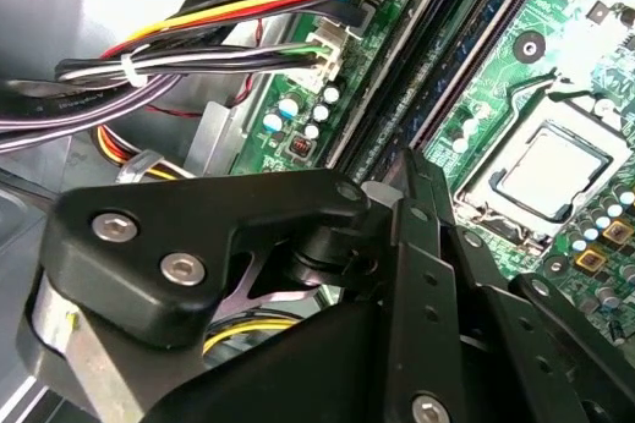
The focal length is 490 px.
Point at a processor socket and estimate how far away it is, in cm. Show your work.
Position in the image: (557, 155)
Edge pixels: (489, 229), (594, 114)
Span in the image = √((594 − 489)² + (229 − 114)²) = 156 px
Physical span ≈ 6.6 cm
Depth = focal length × physical span ÷ span in the image = 490 × 6.6 ÷ 156 = 20.7 cm
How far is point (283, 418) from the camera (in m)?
0.063
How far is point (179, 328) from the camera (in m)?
0.071
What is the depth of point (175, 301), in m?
0.069
